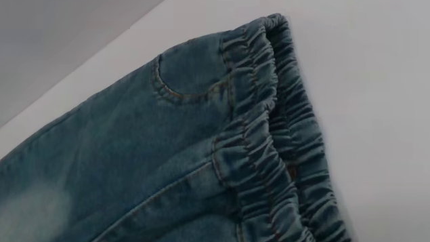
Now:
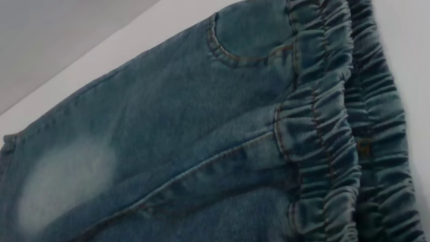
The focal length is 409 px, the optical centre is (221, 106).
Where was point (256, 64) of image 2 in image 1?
[197, 100]
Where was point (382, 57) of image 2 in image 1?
[302, 89]
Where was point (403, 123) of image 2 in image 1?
[322, 144]
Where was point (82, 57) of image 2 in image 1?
[35, 104]
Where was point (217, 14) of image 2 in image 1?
[160, 56]
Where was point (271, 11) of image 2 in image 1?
[208, 52]
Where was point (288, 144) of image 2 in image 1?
[225, 171]
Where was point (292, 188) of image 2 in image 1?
[232, 212]
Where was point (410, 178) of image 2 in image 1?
[331, 192]
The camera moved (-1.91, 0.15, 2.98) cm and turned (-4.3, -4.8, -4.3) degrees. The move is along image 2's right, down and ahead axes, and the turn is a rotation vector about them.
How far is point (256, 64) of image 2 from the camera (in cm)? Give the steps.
In image 1: (197, 100)
Lens distortion: small
With the camera's turn undone = (197, 100) rotated by (4.3, 4.8, 4.3) degrees = (233, 69)
Disparity in x = 233 - 256 = -23 px
Pixels from centre = 233 - 221 = 12 px
Depth = (focal length × move right - pixels from centre × move ahead) / disparity = (409 × (-1.91) - 12 × 2.98) / (-23) = (-781.19 - 35.76) / (-23) = -816.95 / (-23) = 35.5 cm
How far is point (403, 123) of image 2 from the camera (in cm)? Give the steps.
In image 1: (322, 144)
Lens distortion: small
With the camera's turn undone = (322, 144) rotated by (4.3, 4.8, 4.3) degrees = (357, 123)
Disparity in x = 357 - 403 = -46 px
Pixels from centre = 357 - 221 = 136 px
Depth = (focal length × move right - pixels from centre × move ahead) / disparity = (409 × (-1.91) - 136 × 2.98) / (-46) = (-781.19 - 405.28) / (-46) = -1186.47 / (-46) = 25.8 cm
